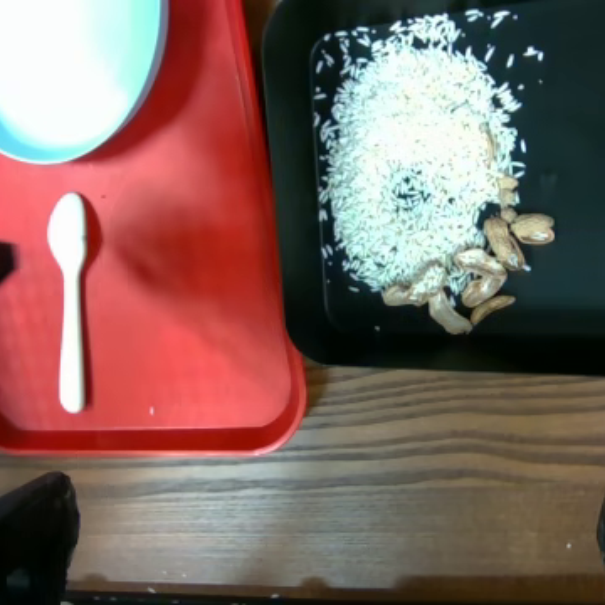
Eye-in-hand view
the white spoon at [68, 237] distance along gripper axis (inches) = 10.9
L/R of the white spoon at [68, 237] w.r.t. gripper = left
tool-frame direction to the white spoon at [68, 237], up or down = down
